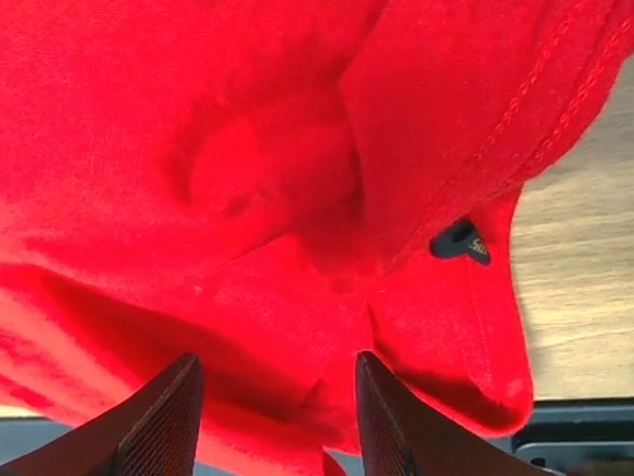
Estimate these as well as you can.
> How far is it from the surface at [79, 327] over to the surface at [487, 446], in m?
0.149 metres
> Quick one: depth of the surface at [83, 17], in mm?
121 millimetres
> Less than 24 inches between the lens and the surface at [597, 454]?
yes
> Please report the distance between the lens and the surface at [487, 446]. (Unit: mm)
86 millimetres
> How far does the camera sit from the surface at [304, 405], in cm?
22.3 centimetres
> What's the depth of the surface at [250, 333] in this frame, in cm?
20.5 centimetres
